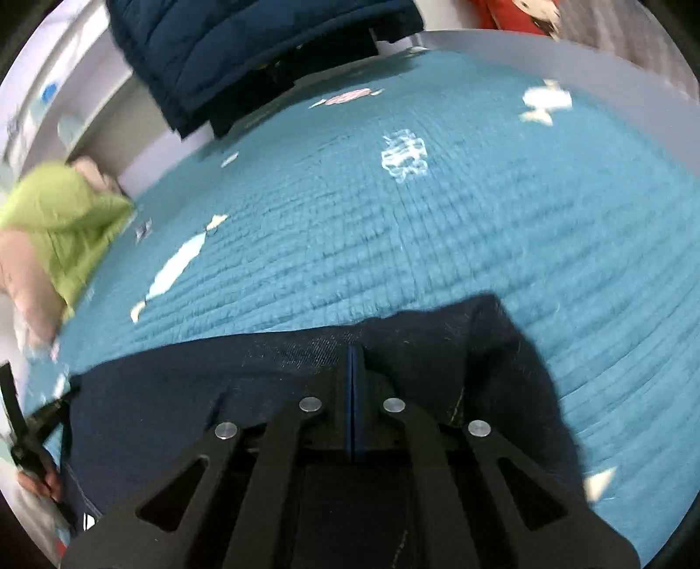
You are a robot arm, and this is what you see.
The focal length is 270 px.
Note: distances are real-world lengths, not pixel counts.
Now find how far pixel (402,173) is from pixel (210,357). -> approximately 22.4 cm
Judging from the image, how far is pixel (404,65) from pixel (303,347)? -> approximately 74.4 cm
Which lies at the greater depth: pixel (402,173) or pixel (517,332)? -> pixel (402,173)
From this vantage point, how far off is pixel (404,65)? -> approximately 53.0 cm
